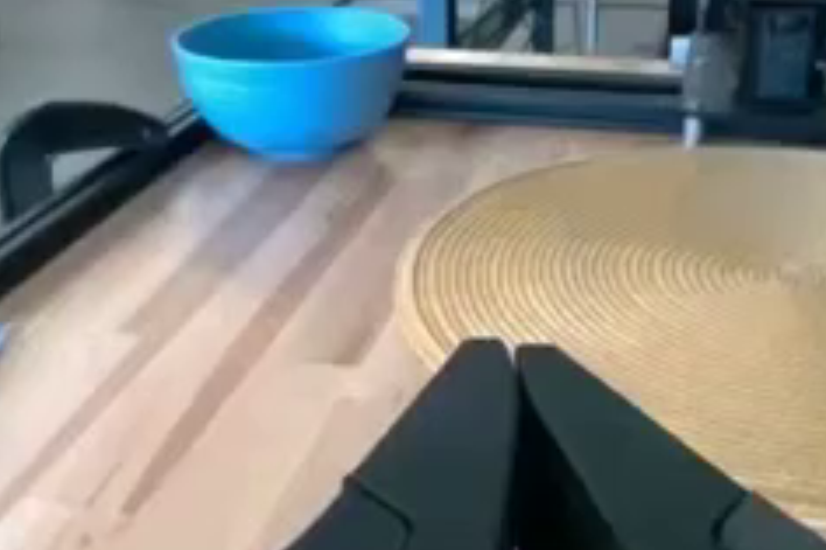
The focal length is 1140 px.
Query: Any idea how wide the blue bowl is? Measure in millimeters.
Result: Looks like 132 mm.
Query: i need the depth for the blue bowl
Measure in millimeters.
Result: Its depth is about 670 mm.
